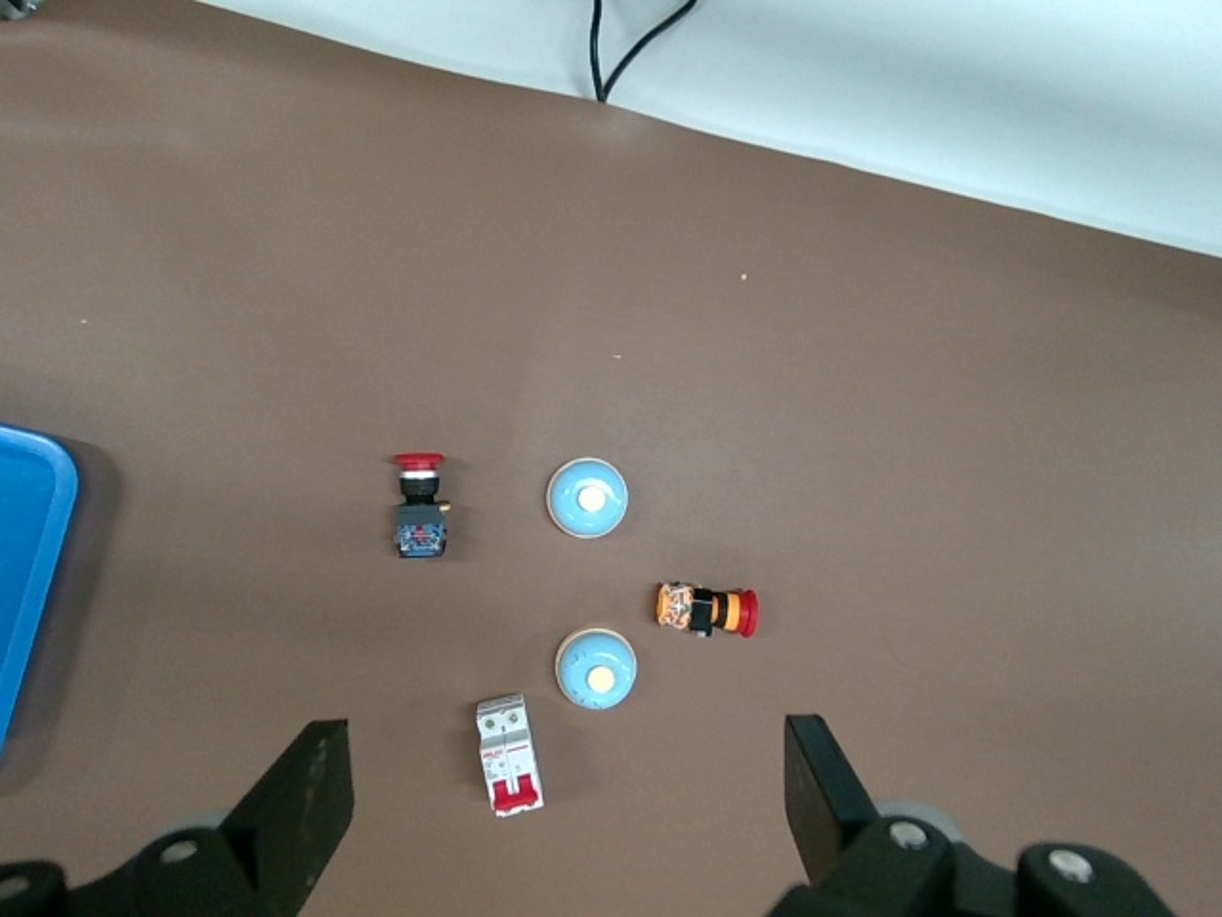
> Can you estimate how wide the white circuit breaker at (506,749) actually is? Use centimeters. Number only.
3.7
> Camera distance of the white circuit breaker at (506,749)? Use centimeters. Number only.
52.4
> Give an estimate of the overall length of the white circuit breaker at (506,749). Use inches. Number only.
3.1
